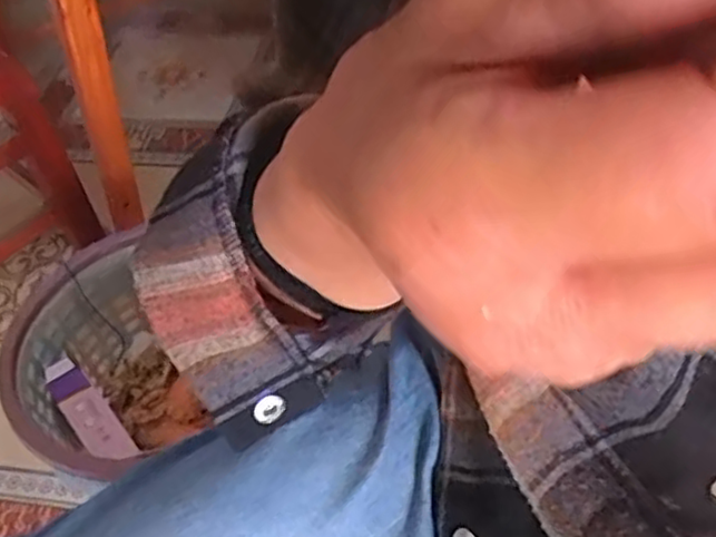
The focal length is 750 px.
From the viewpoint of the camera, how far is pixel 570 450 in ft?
0.927

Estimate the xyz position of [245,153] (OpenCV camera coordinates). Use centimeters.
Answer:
(-4.1, -4.1, 26.7)

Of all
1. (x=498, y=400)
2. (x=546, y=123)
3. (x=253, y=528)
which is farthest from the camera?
(x=253, y=528)

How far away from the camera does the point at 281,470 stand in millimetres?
383

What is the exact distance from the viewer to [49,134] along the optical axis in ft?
3.752

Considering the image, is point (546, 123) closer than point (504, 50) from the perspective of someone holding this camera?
Yes

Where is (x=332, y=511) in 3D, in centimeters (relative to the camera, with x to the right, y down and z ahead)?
(-1.3, 12.2, 37.4)

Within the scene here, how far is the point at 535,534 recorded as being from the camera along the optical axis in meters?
0.323

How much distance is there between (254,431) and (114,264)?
52.2cm

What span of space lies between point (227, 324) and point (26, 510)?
74.9 centimetres

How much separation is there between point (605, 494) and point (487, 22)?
0.679ft

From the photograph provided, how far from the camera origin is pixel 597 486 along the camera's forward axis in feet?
0.897

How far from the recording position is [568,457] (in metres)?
0.281

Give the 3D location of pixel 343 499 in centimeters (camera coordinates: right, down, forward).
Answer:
(-0.7, 11.7, 37.6)

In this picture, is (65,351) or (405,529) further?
(65,351)

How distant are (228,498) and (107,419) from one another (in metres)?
0.330

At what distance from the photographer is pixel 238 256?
0.263 meters

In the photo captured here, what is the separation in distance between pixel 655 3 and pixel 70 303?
0.740 m

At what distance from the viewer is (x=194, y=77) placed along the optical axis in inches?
63.08

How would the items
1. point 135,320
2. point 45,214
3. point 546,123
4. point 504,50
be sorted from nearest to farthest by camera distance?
1. point 546,123
2. point 504,50
3. point 135,320
4. point 45,214

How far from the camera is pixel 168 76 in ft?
5.350

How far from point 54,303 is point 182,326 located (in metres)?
0.514
